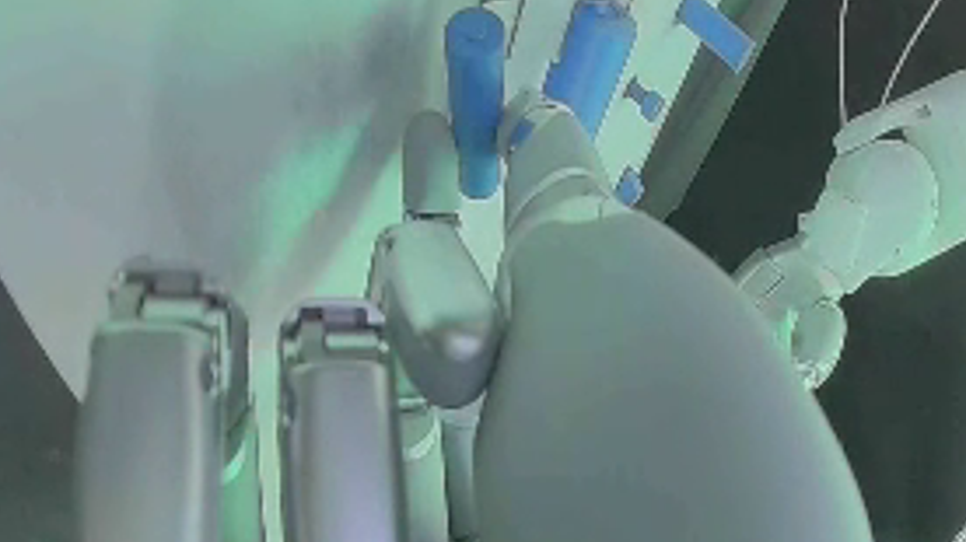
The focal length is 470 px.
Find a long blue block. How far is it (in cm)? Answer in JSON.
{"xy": [582, 57], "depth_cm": 14.1}
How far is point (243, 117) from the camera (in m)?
0.088
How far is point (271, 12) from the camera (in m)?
0.080
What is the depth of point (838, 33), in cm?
55.4
